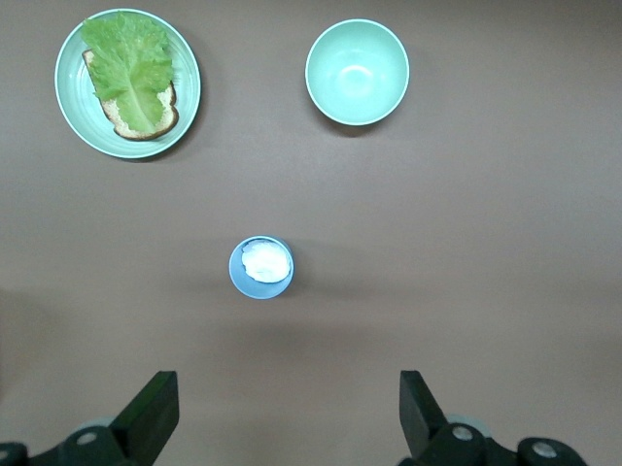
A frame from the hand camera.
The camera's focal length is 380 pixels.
Distance of the grey-blue cup from the lens in centimetres? Round it. Digits only.
54
Is the grey-blue cup rightward of where the gripper currently is?
No
